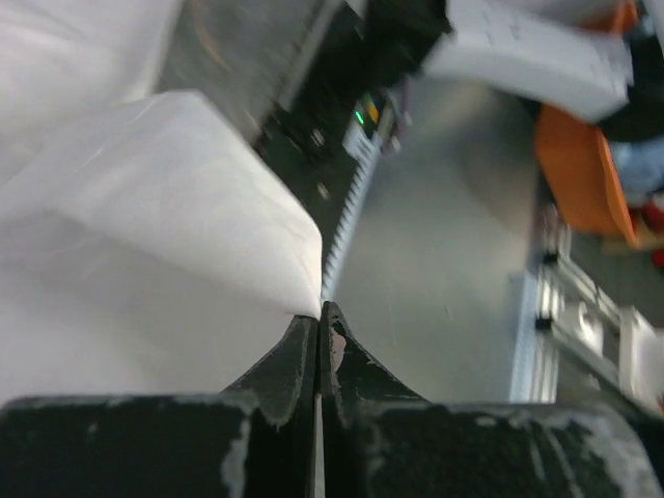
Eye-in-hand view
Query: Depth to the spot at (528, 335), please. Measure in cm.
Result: 66.2 cm.
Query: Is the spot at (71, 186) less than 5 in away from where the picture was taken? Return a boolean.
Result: False
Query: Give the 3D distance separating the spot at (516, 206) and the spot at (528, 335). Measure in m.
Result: 0.196 m.
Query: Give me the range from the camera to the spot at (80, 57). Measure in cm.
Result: 32.6 cm.
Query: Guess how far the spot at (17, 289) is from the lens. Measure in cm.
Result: 25.9 cm.
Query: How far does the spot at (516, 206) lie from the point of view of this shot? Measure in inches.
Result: 27.4 in.
